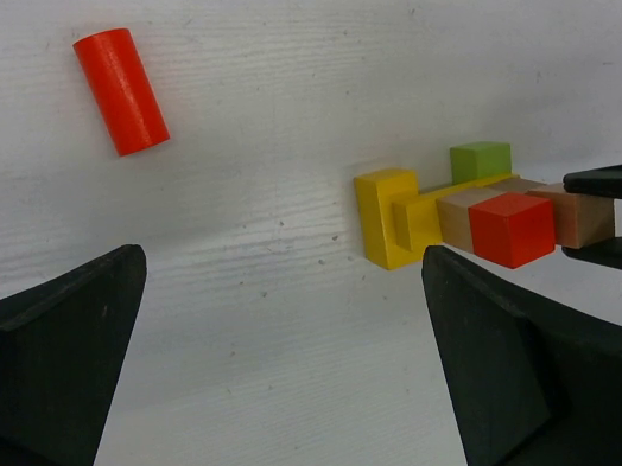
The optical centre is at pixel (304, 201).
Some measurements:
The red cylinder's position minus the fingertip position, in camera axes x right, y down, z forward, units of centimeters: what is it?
(-7.3, -8.5, 4.3)

